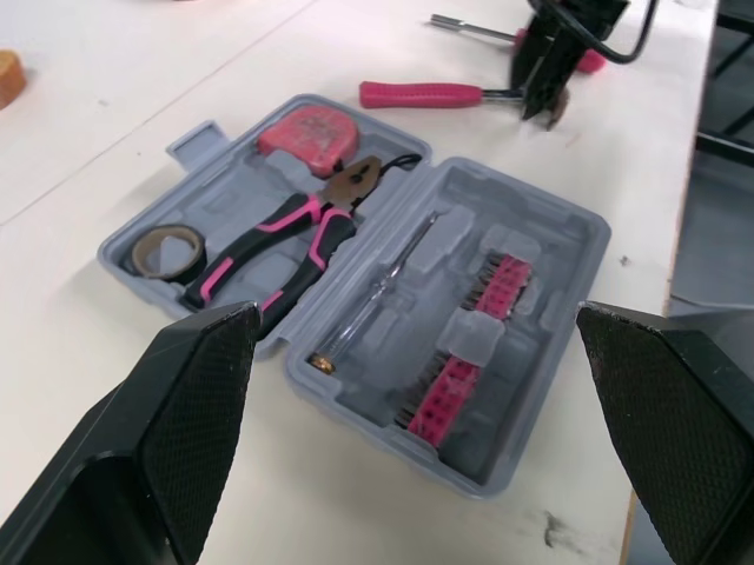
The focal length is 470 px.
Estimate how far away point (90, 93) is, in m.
0.369
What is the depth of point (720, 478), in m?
0.061
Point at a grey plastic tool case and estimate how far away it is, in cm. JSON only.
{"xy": [231, 187], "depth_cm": 30.1}
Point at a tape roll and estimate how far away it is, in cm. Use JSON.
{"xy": [147, 244], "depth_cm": 27.0}
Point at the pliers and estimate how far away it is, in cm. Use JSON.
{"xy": [328, 208], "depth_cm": 29.1}
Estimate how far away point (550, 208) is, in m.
0.302
